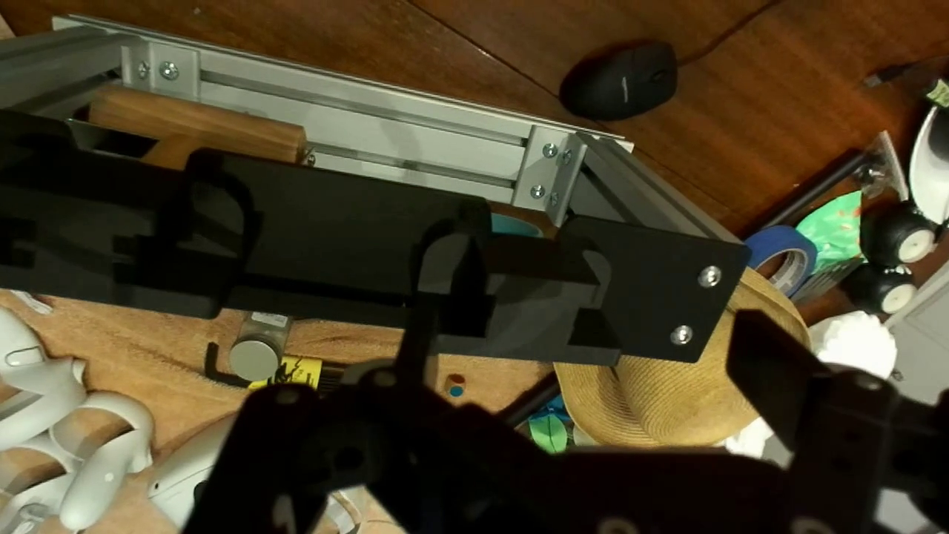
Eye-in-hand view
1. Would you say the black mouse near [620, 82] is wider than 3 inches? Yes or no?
no
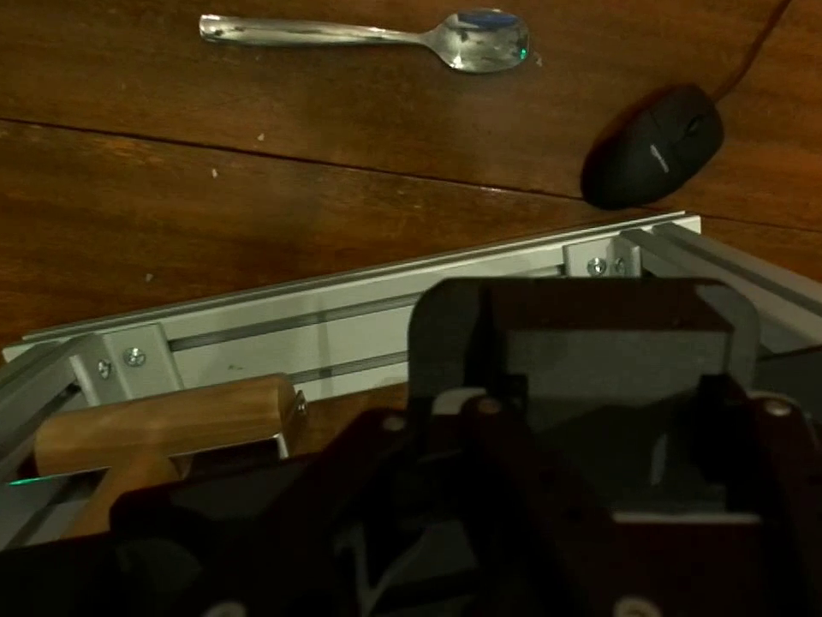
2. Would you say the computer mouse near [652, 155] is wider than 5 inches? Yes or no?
no
